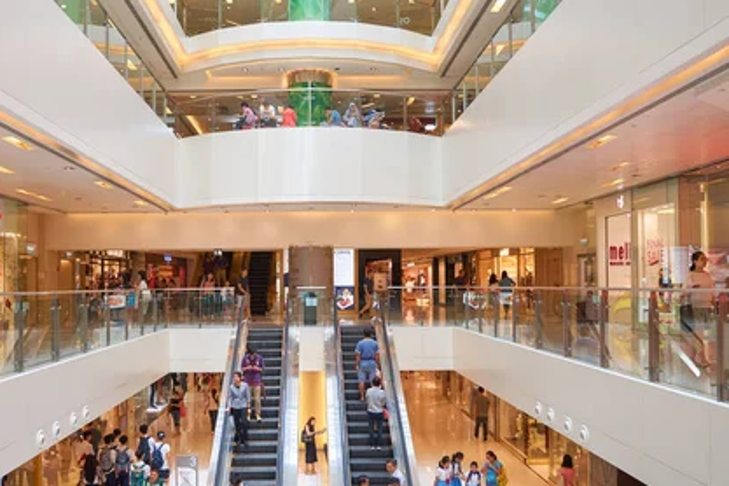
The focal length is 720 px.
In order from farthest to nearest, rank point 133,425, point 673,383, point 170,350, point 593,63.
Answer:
1. point 133,425
2. point 170,350
3. point 593,63
4. point 673,383

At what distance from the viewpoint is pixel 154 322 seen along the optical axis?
15.0m

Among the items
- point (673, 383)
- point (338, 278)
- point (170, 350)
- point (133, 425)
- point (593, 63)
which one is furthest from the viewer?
point (338, 278)

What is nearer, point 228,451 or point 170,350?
point 228,451

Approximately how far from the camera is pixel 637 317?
288 inches

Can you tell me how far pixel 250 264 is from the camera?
96.4 feet

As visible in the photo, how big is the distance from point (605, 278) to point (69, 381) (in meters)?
11.6

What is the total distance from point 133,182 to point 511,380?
828 centimetres

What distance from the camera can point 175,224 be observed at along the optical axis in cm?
1960

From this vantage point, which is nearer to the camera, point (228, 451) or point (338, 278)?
point (228, 451)

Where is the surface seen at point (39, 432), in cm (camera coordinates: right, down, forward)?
(-374, 218, 796)

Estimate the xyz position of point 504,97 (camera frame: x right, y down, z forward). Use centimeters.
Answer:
(256, -268, 1361)

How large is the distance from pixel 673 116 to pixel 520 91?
401 centimetres

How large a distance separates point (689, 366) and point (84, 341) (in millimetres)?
7876

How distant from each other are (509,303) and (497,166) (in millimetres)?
3015

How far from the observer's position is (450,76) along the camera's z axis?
67.4 ft

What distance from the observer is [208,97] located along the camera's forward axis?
17.1 metres

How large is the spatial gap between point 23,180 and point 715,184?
12.5 metres

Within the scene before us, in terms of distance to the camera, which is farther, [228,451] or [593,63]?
[228,451]

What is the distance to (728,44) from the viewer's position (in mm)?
6597

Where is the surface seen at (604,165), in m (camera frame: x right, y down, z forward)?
(3.97, -1.28, 12.37)

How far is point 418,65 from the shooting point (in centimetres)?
1936

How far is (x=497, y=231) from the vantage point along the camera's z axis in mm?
20174
